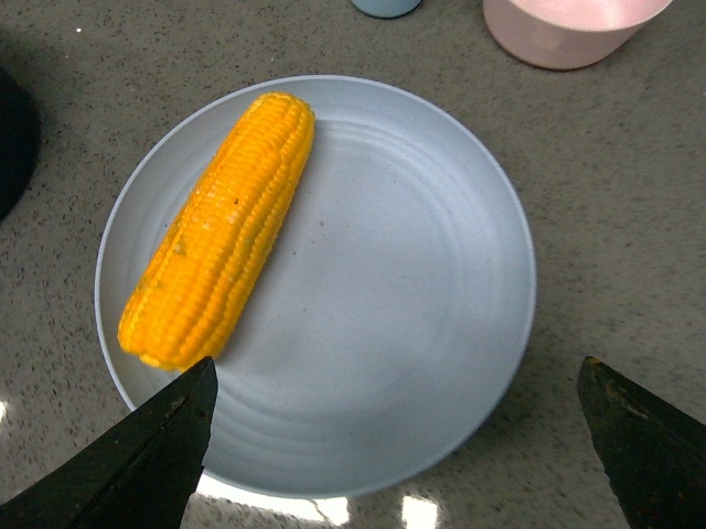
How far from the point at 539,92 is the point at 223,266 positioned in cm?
23.0

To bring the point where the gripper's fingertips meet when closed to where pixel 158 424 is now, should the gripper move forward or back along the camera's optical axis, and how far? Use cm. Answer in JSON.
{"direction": "back", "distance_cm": 2.5}

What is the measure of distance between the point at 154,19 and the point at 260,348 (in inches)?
9.94

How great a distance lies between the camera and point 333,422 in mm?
222

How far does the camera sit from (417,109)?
0.823 feet

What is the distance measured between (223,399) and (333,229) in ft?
0.358

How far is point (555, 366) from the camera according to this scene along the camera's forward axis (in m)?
0.234

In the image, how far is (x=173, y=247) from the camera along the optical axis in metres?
0.206

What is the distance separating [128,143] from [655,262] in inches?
12.94

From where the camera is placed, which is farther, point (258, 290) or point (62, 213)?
point (62, 213)

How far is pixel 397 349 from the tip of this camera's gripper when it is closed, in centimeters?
13.5

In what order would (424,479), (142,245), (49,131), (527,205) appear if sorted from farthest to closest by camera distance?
(49,131), (527,205), (142,245), (424,479)

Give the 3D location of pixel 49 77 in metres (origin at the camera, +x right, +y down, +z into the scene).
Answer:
(-0.209, -0.132, 0.299)

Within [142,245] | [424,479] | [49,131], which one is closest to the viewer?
[424,479]

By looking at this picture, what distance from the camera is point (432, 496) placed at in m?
0.217

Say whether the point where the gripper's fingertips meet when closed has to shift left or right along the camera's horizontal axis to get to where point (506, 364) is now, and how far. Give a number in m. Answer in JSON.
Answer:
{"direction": "right", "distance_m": 0.066}

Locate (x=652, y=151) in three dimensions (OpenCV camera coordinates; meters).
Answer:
(0.186, -0.074, 0.270)

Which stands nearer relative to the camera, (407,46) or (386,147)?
(386,147)

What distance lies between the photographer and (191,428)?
86 millimetres

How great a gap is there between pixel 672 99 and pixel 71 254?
0.388 m

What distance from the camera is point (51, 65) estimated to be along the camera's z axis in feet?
0.991

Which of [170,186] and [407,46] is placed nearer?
[170,186]

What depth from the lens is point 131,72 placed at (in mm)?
298

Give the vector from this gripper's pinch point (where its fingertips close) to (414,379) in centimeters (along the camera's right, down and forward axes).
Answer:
(2.3, 3.4, 12.7)

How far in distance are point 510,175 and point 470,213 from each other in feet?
0.149

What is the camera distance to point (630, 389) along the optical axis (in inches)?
3.38

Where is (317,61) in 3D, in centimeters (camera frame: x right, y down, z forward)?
(-2.5, -14.2, 29.6)
